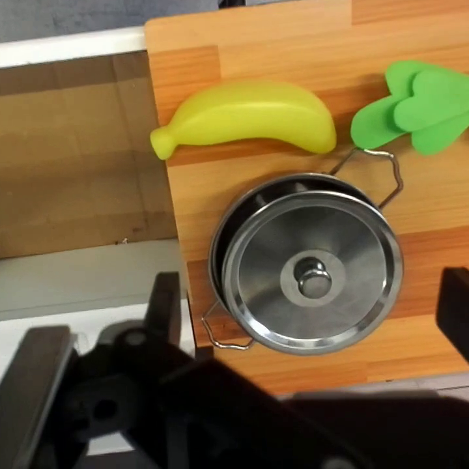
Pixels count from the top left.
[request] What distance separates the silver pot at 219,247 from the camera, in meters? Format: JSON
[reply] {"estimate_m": 0.266}
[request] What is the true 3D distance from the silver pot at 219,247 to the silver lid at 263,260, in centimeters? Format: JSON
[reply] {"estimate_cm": 2.6}
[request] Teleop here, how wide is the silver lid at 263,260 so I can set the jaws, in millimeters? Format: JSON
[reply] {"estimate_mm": 97}
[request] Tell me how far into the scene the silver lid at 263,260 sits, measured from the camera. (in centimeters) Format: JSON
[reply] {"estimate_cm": 26.3}
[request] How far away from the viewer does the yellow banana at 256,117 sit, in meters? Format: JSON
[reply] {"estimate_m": 0.241}
